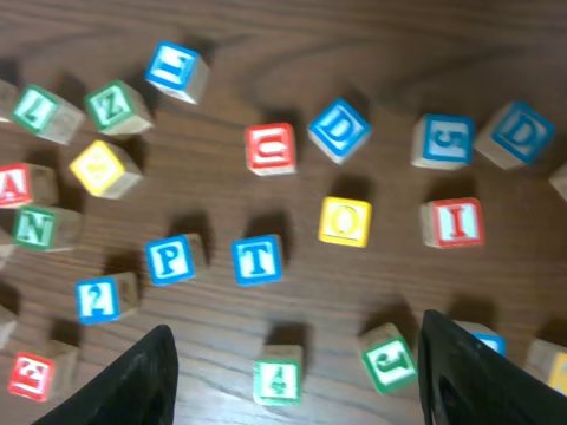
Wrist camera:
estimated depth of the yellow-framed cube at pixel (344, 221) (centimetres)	25
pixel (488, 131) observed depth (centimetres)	25
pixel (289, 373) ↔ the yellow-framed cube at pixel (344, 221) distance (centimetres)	11
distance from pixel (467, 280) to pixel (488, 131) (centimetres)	10
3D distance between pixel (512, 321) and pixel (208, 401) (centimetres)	23
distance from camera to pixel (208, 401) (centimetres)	29
